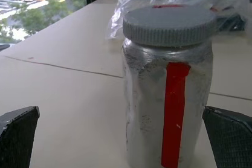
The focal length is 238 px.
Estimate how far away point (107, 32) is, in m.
0.365
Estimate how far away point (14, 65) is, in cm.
30.9
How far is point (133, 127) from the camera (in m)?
0.131
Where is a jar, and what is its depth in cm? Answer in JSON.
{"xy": [168, 101], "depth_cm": 10.7}
